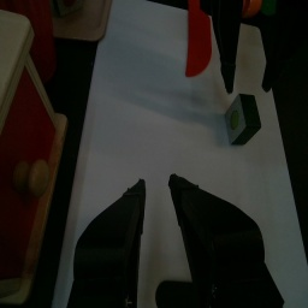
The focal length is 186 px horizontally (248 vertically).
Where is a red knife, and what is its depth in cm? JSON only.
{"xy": [196, 44], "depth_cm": 29.3}
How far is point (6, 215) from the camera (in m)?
0.141
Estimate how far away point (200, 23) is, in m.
0.307
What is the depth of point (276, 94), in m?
0.289
